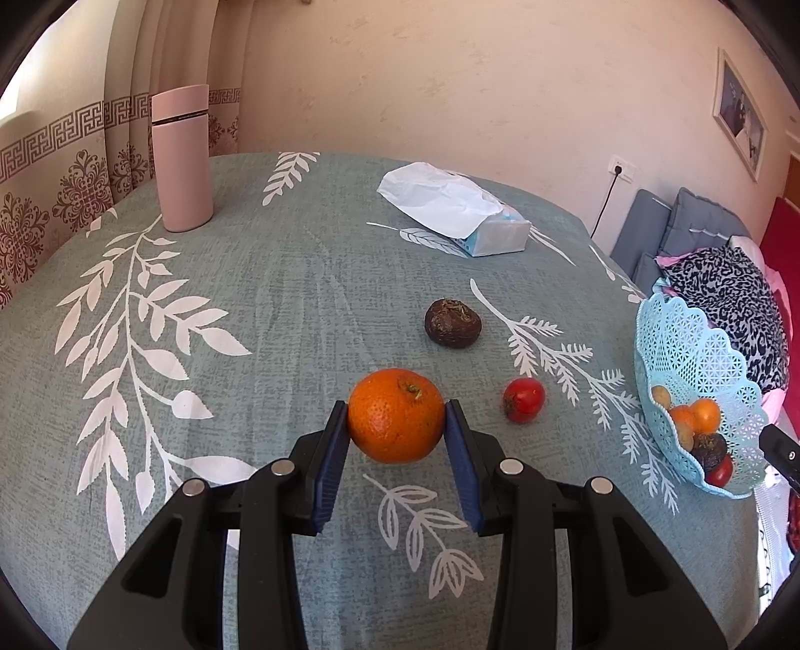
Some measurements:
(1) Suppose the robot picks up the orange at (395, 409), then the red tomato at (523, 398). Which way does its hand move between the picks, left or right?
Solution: Right
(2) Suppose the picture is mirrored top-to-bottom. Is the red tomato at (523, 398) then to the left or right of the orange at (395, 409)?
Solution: Right
